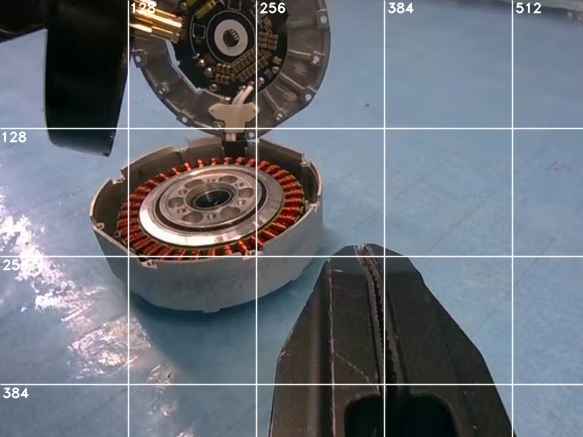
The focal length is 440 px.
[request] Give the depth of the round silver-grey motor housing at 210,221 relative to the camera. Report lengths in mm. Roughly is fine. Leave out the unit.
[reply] 182
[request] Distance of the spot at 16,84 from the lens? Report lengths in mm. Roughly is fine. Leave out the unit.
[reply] 404
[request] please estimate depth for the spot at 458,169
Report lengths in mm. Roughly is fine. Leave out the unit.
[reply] 256
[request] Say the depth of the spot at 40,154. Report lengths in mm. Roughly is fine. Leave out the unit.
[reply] 299
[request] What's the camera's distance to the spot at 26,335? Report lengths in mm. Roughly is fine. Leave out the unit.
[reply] 182
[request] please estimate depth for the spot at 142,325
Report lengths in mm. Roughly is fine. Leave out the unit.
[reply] 182
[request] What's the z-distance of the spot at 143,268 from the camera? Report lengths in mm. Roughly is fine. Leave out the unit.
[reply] 162
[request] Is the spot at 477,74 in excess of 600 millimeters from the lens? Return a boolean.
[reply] false
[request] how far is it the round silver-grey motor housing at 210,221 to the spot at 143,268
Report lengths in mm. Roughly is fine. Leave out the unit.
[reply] 34
